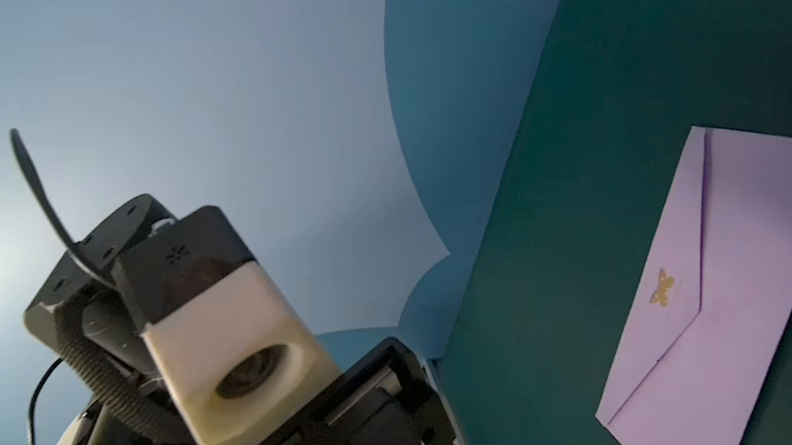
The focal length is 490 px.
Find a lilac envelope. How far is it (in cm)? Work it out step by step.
Location: (755, 188)
Edge pixels: (639, 283), (778, 339)
Apparent span = √((778 - 639)² + (339 - 283)²) = 150 px
Actual span ≈ 10.0 cm
Distance from the camera = focal length · actual span / apparent span = 490 · 10.0 / 150 = 32.7 cm
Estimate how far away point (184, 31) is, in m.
0.544
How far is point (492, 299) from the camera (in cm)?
59.2
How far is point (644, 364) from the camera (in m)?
0.353
